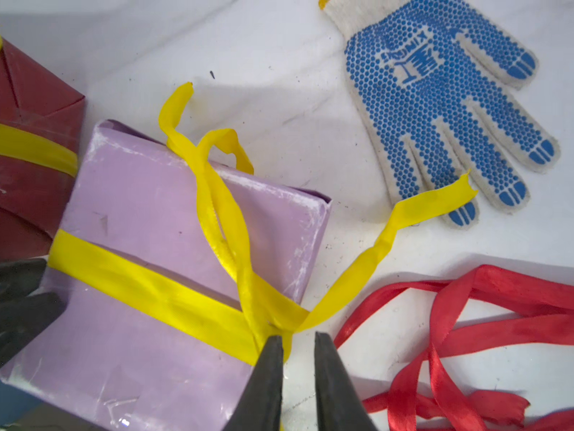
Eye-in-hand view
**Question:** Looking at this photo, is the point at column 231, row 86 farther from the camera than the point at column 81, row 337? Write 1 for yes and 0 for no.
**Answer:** 1

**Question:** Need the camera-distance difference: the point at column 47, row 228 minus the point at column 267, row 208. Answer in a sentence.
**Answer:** Depth-wise, the point at column 47, row 228 exceeds the point at column 267, row 208 by 68 mm.

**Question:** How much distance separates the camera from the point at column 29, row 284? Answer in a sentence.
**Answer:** From the viewpoint of this photo, the point at column 29, row 284 is 131 mm away.

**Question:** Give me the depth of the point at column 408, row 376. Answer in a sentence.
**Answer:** The camera sees the point at column 408, row 376 at a depth of 168 mm.

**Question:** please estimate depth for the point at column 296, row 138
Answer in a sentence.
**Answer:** From where the picture was taken, the point at column 296, row 138 is about 203 mm away.

